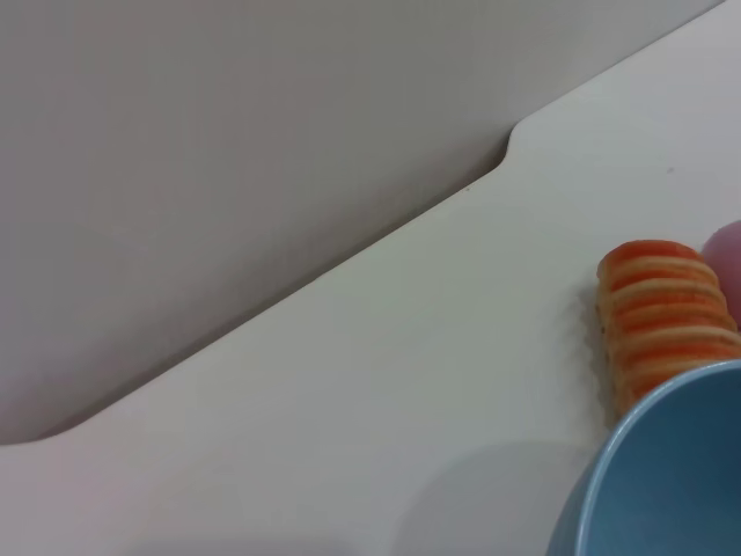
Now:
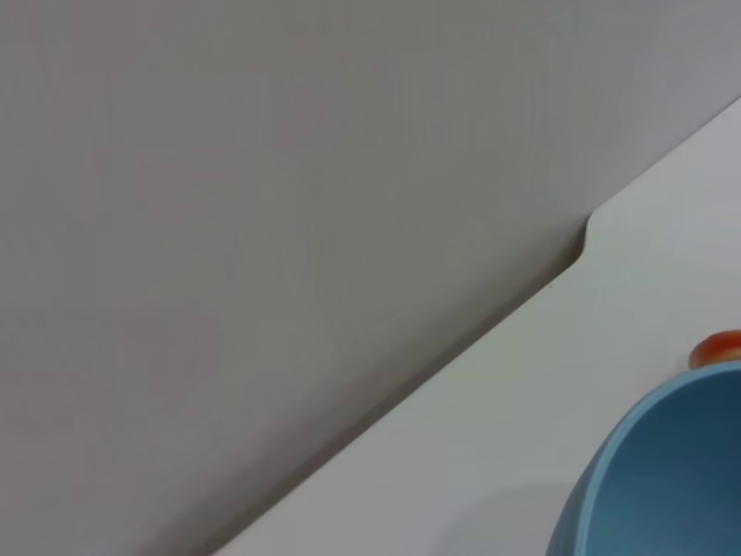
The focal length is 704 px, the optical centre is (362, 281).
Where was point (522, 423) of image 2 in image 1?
[423, 319]
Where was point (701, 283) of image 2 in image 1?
[617, 200]
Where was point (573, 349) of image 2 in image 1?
[483, 251]
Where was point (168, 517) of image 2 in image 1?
[20, 383]
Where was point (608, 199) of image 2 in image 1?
[536, 111]
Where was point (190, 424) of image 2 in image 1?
[50, 277]
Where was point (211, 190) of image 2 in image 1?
out of view
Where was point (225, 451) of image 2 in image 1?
[92, 316]
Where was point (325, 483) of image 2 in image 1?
[206, 363]
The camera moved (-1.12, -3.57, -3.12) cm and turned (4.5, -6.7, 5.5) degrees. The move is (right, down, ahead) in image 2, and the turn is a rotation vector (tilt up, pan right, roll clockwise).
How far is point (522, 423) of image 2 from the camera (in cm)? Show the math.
Match in image 1: (423, 319)
Lens distortion: small
Corrected for the turn = (423, 319) rotated by (-4.5, 6.7, -5.5) degrees = (514, 366)
Disparity in y = 366 - 423 = -57 px
Pixels from centre = 366 - 281 = 85 px
Depth = (focal length * move down - pixels from centre * move ahead) / disparity = (704 * (-3.57) - 85 * (-3.12)) / (-57) = (-2513.28 - (-265.2)) / (-57) = -2248.08 / (-57) = 39.4 cm
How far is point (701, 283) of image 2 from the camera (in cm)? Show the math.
Match in image 1: (617, 200)
Lens distortion: small
Corrected for the turn = (617, 200) rotated by (-4.5, 6.7, -5.5) degrees = (705, 224)
Disparity in y = 224 - 283 = -59 px
Pixels from centre = 224 - 281 = -57 px
Depth = (focal length * move down - pixels from centre * move ahead) / disparity = (704 * (-3.57) - (-57) * (-3.12)) / (-59) = (-2513.28 - 177.84) / (-59) = -2691.12 / (-59) = 45.6 cm
